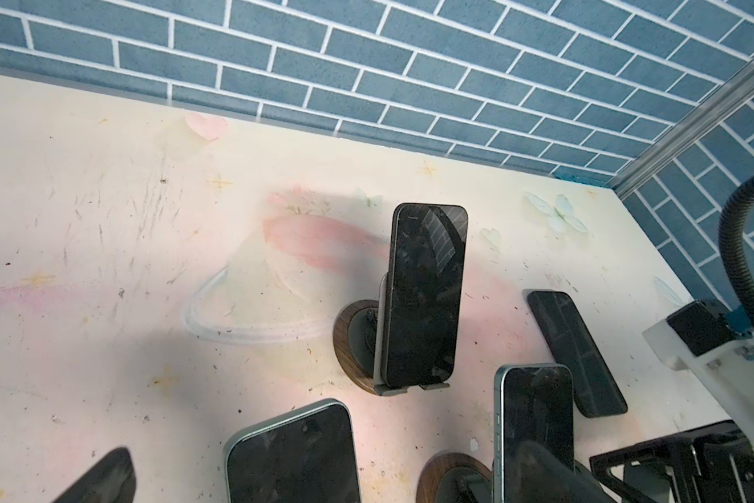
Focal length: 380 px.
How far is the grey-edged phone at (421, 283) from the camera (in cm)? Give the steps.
Physical size ~ 14.6 cm
Endpoints: (412, 385), (429, 204)
Apparent size = sqrt((429 - 412)**2 + (385 - 204)**2) = 182 px
Distance = focal length * physical size / apparent size = 380 * 14.6 / 182 = 30.5 cm
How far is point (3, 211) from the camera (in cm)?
35.2
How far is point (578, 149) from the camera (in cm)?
74.0
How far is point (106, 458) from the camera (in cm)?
8.8
